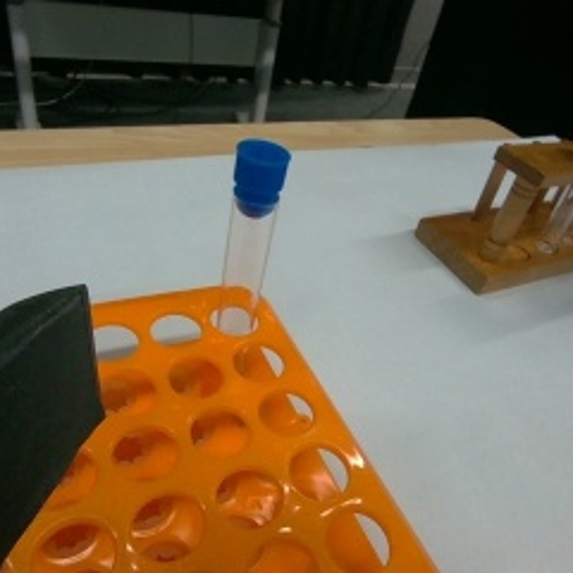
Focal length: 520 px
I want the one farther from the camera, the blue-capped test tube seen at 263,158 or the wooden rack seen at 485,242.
the wooden rack

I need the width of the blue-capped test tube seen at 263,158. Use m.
~0.014 m

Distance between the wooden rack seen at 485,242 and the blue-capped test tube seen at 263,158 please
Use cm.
~21.7 cm

